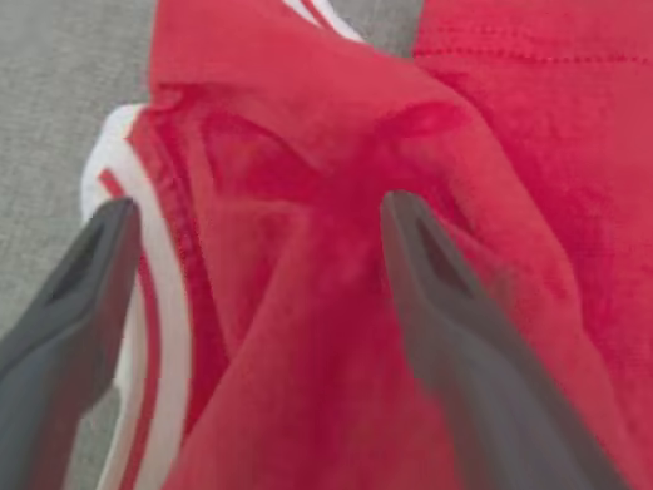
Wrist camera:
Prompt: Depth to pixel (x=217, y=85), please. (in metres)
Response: 0.126 m

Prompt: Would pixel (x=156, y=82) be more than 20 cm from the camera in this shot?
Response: nope

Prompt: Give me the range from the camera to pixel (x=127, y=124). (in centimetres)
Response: 13.5 cm

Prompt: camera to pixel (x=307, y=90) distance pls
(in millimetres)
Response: 119 mm

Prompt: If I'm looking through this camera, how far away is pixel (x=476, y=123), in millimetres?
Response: 119 mm

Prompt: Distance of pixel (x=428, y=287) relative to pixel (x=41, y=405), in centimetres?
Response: 4.9 cm

